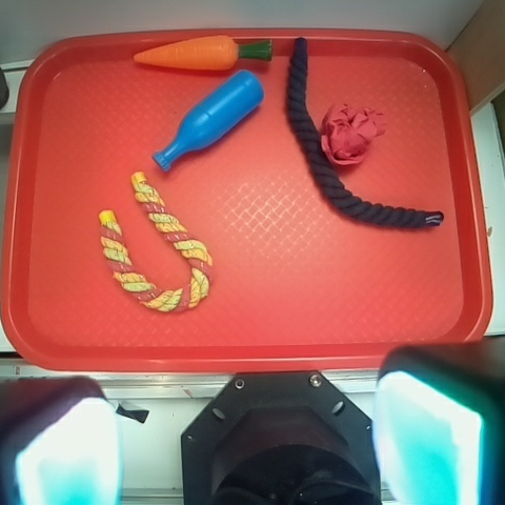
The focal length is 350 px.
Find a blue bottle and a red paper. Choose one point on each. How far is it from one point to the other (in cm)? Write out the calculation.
Blue bottle: pixel (210, 117), depth ≈ 28.6 cm
Red paper: pixel (350, 133), depth ≈ 26.9 cm
Difference in the image plane ≈ 11.3 cm
Depth difference = 28.6 - 26.9 = 1.7 cm
Total distance = √(difference in the image plane² + depth difference²) = √(11.3² + 1.7²) = 11.4 cm
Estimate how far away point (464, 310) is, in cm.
29.1
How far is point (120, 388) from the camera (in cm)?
28.5
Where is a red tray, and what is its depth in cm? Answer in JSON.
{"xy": [45, 315], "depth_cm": 28.7}
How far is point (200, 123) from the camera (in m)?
0.285
